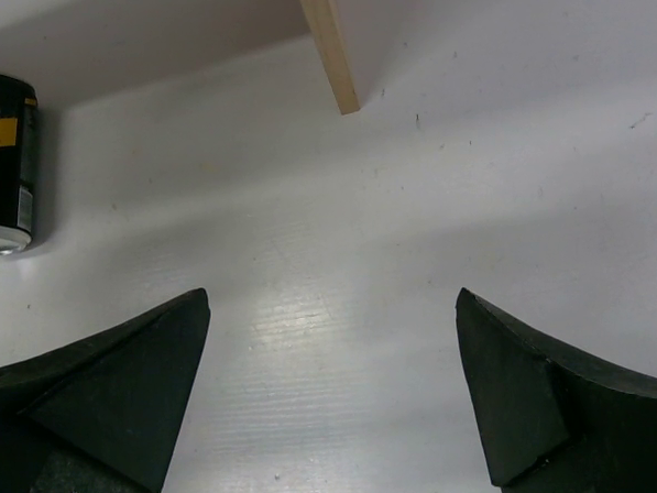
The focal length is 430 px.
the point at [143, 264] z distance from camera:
34.4 centimetres
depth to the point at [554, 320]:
26.5 centimetres
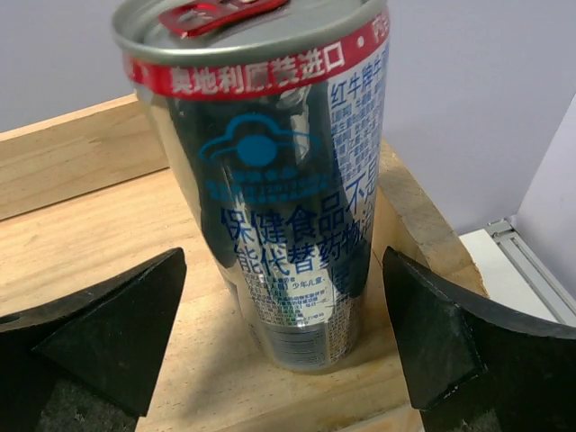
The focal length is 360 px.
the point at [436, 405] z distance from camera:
9.2 centimetres
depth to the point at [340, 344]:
14.0 centimetres
